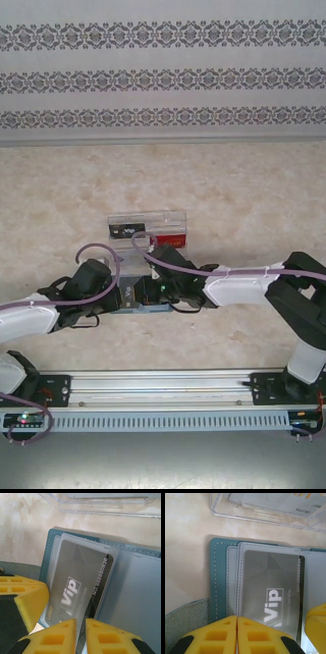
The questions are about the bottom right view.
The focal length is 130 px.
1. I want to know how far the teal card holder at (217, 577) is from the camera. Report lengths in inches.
Roughly 3.4in.
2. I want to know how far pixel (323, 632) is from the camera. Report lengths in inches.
Roughly 3.5in.
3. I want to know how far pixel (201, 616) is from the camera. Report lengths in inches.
Roughly 3.3in.
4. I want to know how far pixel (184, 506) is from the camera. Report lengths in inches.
Roughly 3.3in.
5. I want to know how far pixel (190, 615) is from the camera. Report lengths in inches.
Roughly 3.1in.
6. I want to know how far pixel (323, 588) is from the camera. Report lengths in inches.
Roughly 5.2in.
